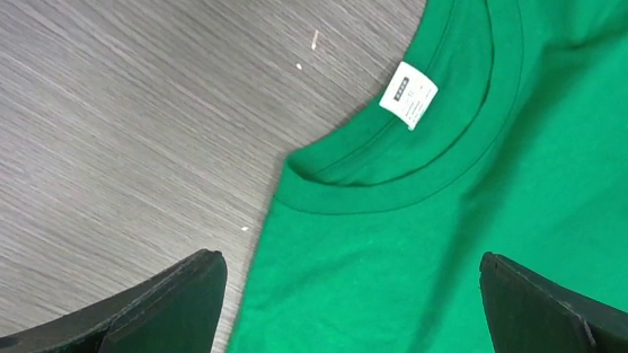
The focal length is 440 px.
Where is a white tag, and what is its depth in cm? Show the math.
Location: (409, 93)
Edge pixels: (395, 115), (421, 73)
Size in pixels = sqrt((421 - 395)**2 + (115 - 73)**2) = 49 px
Actual size ~ 3.0 cm
Depth = focal length * actual size / size in pixels = 440 * 3.0 / 49 = 26.9 cm
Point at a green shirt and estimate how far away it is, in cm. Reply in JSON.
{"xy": [562, 152], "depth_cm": 30.2}
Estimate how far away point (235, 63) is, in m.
0.25
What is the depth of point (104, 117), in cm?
23.9
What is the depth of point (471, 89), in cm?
27.7
